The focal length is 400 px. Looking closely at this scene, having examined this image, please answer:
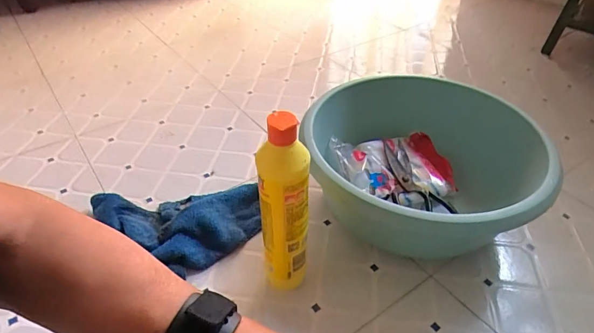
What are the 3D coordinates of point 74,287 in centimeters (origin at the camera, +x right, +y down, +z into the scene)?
(-13.4, 7.3, 24.1)

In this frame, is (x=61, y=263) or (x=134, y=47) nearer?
(x=61, y=263)

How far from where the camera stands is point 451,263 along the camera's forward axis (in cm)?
53.0

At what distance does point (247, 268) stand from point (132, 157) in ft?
1.004

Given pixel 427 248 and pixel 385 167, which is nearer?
pixel 427 248

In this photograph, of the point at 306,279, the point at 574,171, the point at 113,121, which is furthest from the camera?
the point at 113,121

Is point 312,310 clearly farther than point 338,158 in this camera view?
No

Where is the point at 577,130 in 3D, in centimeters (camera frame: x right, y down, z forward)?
(55.4, -7.0, 78.4)

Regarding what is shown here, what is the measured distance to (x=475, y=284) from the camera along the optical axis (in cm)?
51.1

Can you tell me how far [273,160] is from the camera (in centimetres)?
36.9

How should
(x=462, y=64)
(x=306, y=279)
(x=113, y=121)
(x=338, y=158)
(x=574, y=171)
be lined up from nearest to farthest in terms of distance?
(x=306, y=279) < (x=338, y=158) < (x=574, y=171) < (x=113, y=121) < (x=462, y=64)

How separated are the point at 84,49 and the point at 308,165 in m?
0.950

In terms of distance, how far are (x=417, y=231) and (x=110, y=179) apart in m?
0.510

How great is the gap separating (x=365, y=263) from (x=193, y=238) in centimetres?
23.3

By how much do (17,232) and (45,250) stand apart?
0.020m

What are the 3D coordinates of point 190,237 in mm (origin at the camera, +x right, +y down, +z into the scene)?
(-142, 95, 533)

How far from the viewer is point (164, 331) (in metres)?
0.236

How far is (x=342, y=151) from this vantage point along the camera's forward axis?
24.65 inches

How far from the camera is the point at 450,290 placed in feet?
1.672

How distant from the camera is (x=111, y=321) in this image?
239 mm

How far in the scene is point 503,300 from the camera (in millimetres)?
494

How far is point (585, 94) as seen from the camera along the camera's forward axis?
34.92 inches

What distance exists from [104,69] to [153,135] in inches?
14.13
